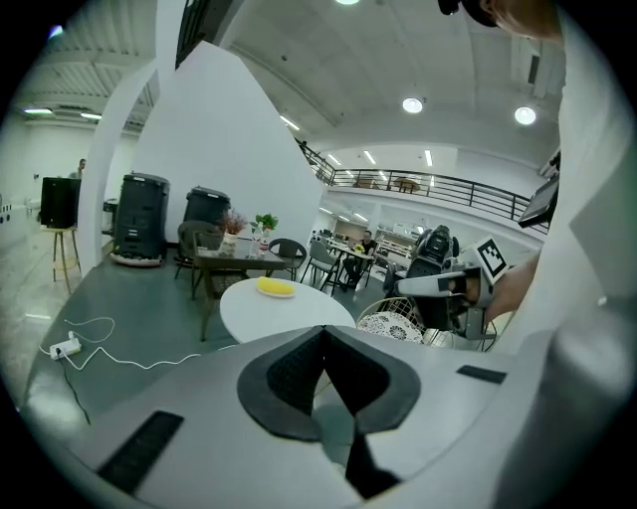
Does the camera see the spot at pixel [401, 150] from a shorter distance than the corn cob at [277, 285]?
no
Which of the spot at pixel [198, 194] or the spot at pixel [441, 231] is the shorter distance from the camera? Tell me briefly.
Closer: the spot at pixel [441, 231]
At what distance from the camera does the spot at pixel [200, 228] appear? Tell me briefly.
Somewhere near 1.37 m.
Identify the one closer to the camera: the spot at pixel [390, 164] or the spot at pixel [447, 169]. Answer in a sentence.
I'd say the spot at pixel [447, 169].
